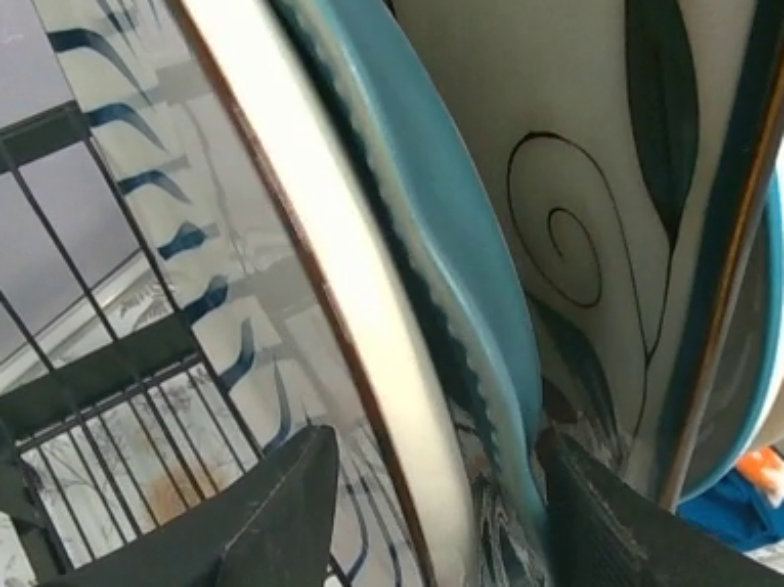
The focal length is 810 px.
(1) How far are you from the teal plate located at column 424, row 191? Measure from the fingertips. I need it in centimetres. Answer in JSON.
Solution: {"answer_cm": 5.9}
